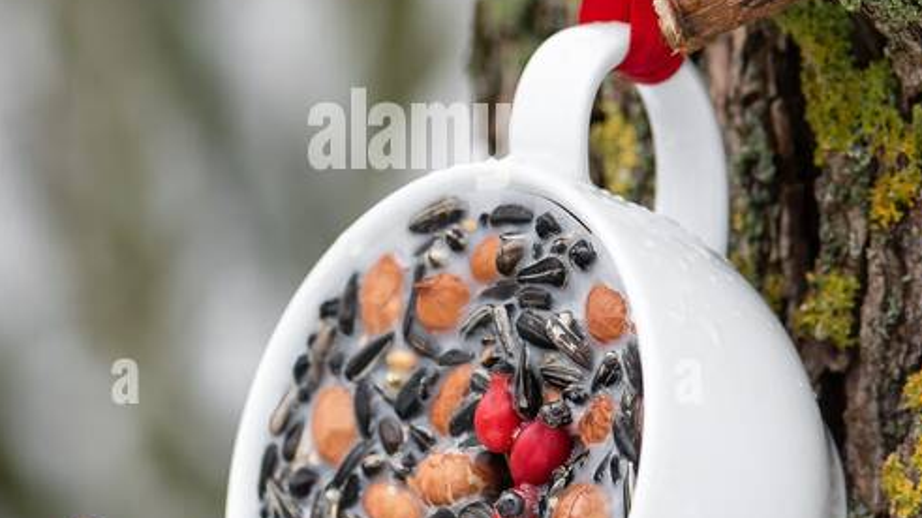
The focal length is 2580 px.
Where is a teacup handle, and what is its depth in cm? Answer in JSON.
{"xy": [665, 107], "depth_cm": 40.1}
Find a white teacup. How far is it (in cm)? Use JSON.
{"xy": [691, 481], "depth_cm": 35.0}
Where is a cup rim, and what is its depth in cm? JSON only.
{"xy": [267, 389], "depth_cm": 39.3}
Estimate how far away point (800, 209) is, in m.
0.413
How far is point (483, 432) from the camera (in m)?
0.375
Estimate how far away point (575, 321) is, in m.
0.370
